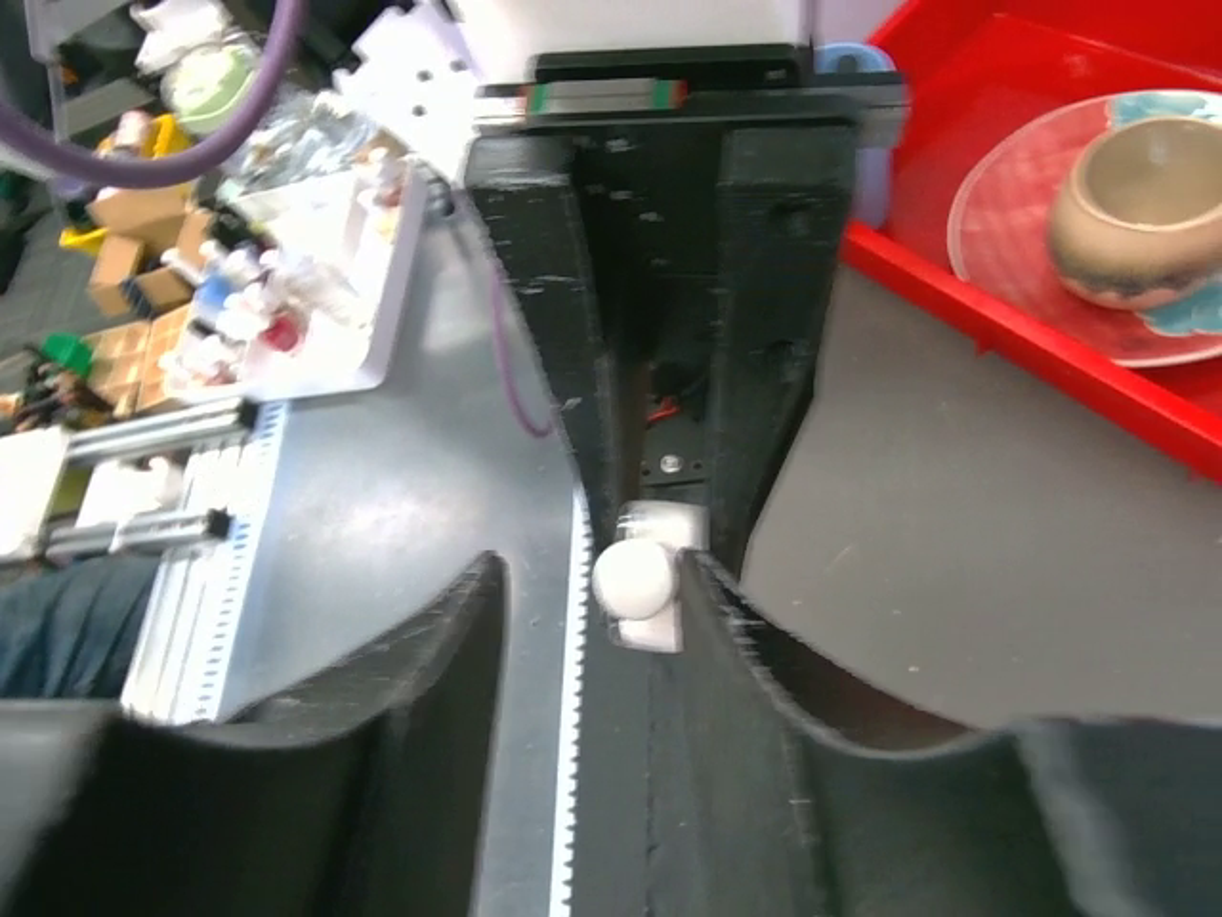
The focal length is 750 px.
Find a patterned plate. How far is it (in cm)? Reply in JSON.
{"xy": [1003, 201], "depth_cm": 53.1}
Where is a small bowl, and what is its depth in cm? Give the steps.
Pixel: (1152, 230)
Endpoints: (1135, 123), (1135, 310)
Apparent size = 310 - 123 = 187 px
Actual size ≈ 10.8 cm
Depth = focal length * actual size / apparent size = 750 * 10.8 / 187 = 43.3 cm
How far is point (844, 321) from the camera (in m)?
0.57
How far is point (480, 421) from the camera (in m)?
0.67
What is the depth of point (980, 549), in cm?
47.3
